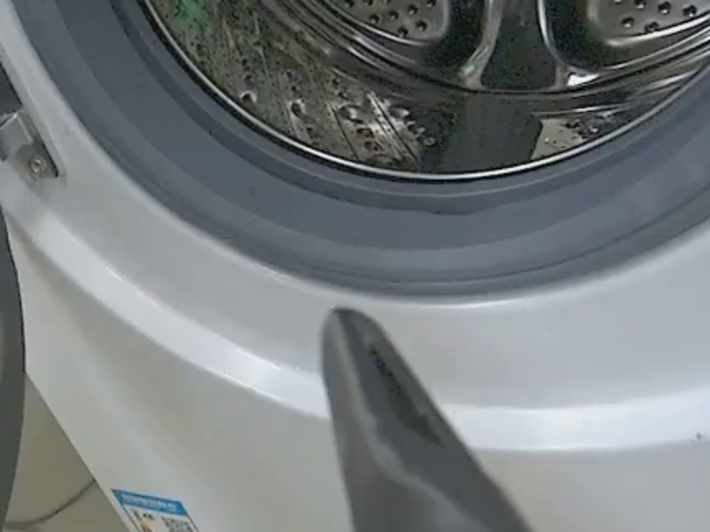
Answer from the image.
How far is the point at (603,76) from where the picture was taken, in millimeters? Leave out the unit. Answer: 692
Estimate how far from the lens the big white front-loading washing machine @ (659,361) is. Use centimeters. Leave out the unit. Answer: 37.5
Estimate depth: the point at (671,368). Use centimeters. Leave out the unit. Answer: 37.5
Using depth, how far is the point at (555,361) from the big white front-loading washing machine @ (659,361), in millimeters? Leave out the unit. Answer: 41
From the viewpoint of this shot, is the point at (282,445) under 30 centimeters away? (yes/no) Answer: No.
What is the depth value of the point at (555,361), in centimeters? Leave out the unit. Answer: 39.4
